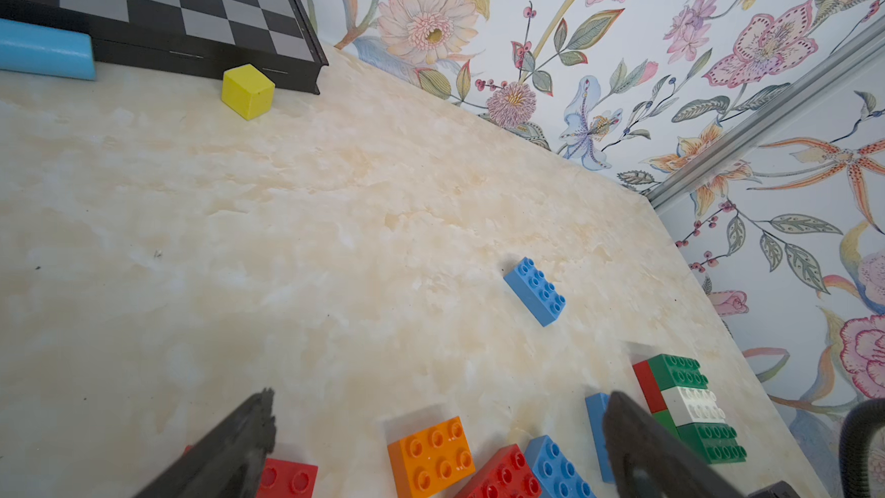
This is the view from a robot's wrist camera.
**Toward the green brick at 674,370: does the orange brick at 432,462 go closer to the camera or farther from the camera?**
Farther.

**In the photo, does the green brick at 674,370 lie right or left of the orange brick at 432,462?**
Right.

